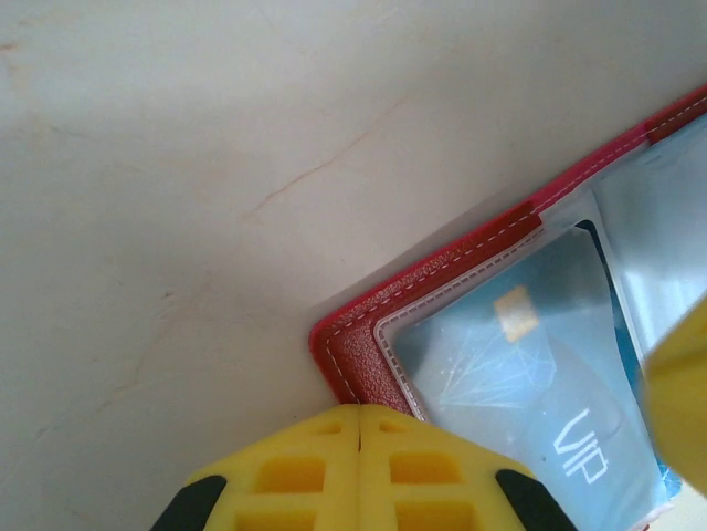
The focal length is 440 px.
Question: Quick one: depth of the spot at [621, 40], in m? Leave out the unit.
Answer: 0.105

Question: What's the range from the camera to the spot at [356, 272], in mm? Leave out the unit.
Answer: 89

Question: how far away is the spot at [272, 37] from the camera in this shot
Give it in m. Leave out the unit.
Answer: 0.078

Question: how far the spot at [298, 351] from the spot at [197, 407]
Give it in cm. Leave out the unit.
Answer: 2.2

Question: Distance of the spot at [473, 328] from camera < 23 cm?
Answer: yes

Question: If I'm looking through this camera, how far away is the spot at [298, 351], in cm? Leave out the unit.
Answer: 8.7

